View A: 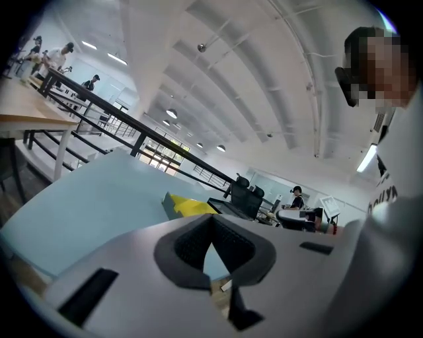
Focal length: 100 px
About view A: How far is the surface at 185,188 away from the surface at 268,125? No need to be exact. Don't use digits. four hundred thirty-one centimetres
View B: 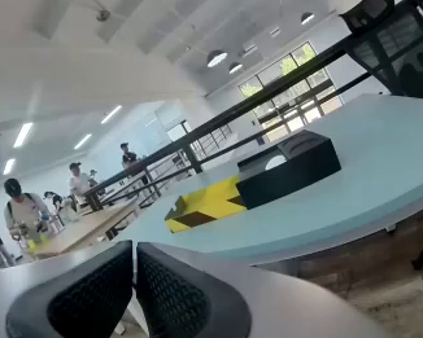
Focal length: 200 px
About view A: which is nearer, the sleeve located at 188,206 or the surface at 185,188 the sleeve located at 188,206
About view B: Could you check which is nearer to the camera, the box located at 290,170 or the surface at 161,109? the box located at 290,170
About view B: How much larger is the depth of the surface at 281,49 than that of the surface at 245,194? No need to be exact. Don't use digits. six hundred one centimetres
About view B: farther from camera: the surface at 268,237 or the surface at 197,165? the surface at 197,165
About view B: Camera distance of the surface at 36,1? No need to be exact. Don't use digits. one hundred thirty-seven centimetres
